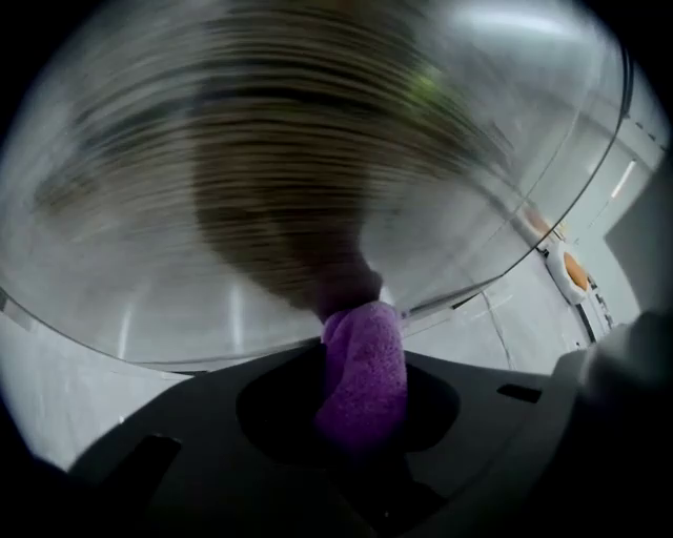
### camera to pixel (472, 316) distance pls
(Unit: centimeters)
48.3

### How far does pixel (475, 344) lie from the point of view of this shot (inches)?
16.7

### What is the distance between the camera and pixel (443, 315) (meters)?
0.462

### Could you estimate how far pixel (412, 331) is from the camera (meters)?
0.416

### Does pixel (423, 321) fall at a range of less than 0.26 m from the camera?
no

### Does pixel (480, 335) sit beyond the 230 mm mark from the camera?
yes

